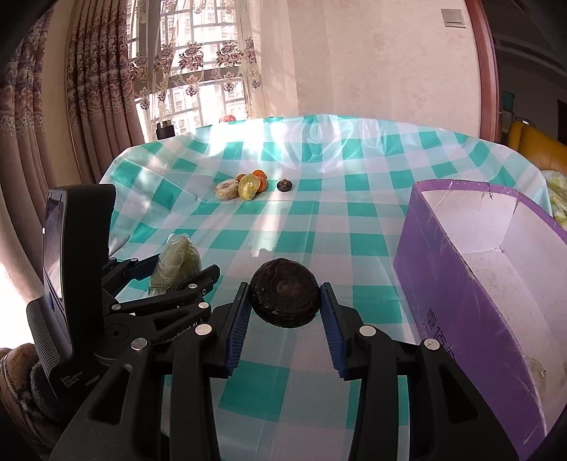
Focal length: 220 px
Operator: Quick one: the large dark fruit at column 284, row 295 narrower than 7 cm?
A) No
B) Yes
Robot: B
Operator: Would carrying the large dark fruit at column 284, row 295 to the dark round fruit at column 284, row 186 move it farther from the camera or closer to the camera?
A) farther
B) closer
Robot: A
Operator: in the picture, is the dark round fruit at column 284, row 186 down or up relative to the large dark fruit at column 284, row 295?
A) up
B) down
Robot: A
